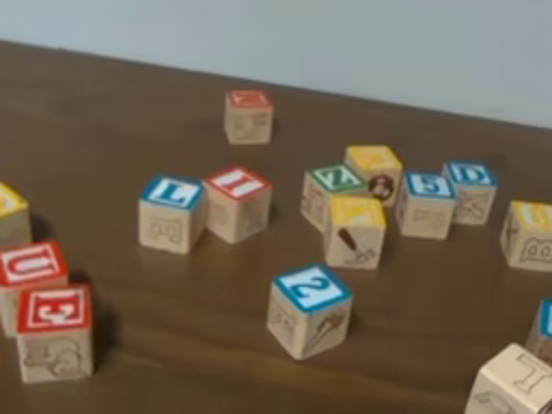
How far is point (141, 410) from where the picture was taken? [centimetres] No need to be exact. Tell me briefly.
The depth of point (141, 410) is 31 cm.
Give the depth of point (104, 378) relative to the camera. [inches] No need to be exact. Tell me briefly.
The distance between the lens and point (104, 378) is 13 in.
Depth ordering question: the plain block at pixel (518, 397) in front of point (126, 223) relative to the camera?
Yep.
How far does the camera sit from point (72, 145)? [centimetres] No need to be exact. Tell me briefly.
The z-distance from the camera to point (72, 145) is 50 cm.
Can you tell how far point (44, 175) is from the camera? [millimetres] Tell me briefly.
Point (44, 175) has a depth from the camera of 463 mm.
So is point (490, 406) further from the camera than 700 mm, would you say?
Nope.
